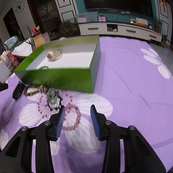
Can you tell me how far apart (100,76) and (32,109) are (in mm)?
213

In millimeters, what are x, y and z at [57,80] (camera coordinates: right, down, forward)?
(-68, -14, 184)

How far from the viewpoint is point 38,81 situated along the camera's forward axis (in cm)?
20.9

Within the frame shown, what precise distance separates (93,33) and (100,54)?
5.299ft

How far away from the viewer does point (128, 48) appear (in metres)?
0.318

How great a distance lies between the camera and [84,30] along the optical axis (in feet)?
4.961

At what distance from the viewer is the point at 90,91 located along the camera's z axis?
18.9cm

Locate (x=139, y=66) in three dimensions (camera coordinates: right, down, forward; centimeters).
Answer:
(18.6, -6.7, 23.4)

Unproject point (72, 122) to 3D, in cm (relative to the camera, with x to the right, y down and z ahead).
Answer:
(-2.7, 7.4, 15.4)

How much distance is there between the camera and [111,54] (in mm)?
298

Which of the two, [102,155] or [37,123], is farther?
[37,123]

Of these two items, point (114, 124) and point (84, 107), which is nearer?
point (114, 124)

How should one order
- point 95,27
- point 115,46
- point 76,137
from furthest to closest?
point 95,27
point 115,46
point 76,137

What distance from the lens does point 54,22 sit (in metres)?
2.530

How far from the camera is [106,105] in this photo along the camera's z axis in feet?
0.556

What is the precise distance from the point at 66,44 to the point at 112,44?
0.222 meters

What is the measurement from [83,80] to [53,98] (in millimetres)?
94

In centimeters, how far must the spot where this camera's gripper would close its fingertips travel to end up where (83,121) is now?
4.3

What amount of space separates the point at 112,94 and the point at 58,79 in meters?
0.129

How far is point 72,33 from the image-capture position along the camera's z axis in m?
1.477

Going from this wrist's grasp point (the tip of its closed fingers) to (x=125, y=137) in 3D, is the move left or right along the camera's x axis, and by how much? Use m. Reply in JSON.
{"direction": "right", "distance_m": 0.054}

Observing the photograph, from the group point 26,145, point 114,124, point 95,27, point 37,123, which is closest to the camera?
point 26,145

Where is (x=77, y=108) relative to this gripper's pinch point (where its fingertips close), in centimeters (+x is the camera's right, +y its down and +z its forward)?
(-0.9, 1.2, 4.5)

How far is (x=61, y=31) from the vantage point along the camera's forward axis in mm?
1642

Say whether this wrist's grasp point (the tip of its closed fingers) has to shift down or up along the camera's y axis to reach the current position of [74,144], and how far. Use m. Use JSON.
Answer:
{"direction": "down", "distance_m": 0.072}

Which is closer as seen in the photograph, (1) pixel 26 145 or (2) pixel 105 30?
(1) pixel 26 145

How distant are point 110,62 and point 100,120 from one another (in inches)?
8.96
